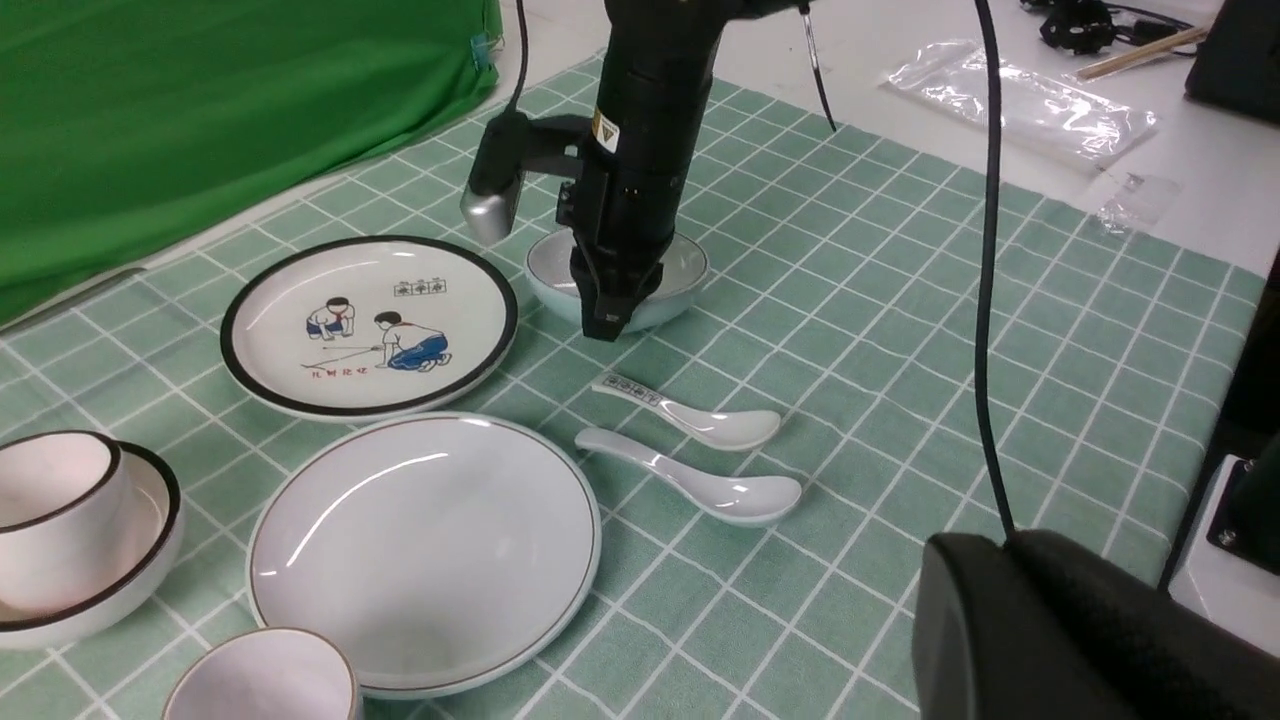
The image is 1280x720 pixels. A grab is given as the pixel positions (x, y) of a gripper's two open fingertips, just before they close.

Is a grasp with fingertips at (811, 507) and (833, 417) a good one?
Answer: No

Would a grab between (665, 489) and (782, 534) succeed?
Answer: No

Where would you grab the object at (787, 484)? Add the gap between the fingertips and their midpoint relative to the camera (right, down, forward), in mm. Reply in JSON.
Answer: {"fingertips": [[739, 497], [814, 523]], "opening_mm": 44, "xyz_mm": [75, 78, 507]}

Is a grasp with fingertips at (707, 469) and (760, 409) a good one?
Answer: Yes

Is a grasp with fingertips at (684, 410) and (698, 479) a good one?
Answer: No

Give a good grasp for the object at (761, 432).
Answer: [[740, 405], [758, 473]]

